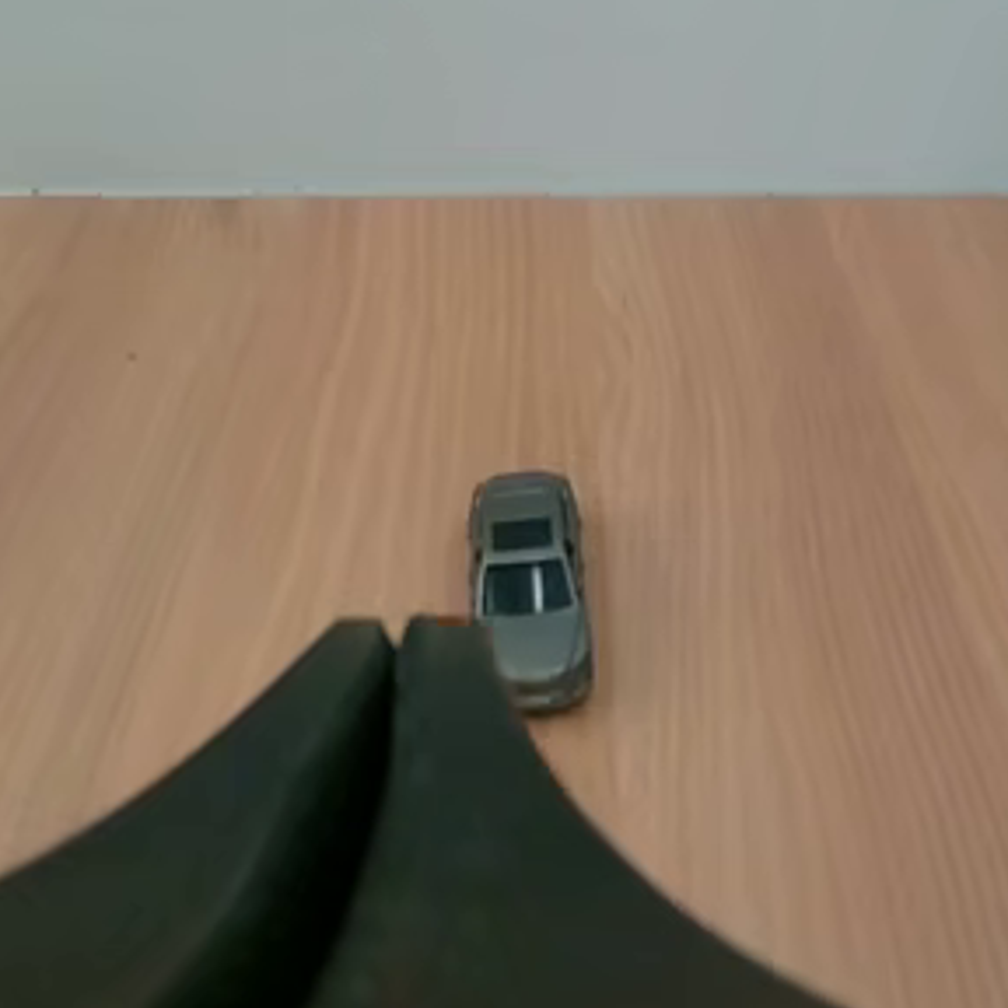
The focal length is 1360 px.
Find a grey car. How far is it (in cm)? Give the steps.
Location: (530, 579)
Endpoints: (472, 597), (584, 586)
Apparent size = √((584 - 472)² + (597 - 586)²) = 113 px
Physical size ≈ 2.5 cm
Distance from the camera = focal length × physical size / apparent size = 1360 × 2.5 / 113 = 30.1 cm
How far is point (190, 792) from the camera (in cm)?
8.1
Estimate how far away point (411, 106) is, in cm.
47.8
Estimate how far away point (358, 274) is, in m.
0.448
